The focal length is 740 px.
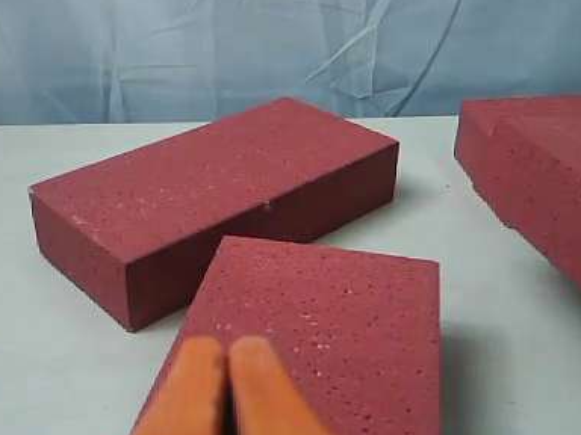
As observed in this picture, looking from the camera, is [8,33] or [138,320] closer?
[138,320]

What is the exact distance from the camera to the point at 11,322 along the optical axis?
433mm

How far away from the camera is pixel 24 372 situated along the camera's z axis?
1.305 feet

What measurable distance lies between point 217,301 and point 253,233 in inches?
4.03

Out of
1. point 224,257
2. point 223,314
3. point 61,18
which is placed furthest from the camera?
point 61,18

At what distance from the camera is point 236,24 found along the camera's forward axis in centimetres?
71.5

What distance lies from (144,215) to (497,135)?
0.21 metres

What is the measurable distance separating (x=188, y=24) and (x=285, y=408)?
0.66 metres

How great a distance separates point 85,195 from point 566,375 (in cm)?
29.6

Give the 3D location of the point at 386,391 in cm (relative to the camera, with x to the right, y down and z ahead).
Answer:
(4.0, 7.4, 32.5)

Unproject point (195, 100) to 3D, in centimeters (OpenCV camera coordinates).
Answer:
(-9.6, -12.0, 75.2)

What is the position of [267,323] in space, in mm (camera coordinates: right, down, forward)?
(-11, 51, 360)

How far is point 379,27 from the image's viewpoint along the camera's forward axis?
729 millimetres

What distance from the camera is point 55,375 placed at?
1.301 ft

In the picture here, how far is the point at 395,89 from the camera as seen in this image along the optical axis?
2.509 feet

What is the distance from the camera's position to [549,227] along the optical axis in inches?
15.92

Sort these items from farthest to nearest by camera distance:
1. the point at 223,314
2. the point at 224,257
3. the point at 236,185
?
the point at 236,185
the point at 224,257
the point at 223,314

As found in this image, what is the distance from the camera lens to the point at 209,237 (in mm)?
442

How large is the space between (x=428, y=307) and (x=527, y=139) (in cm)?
11.3

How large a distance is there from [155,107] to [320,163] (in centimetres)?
30.1

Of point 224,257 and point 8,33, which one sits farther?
point 8,33

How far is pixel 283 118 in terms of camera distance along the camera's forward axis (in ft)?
1.90

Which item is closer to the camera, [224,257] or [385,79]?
[224,257]
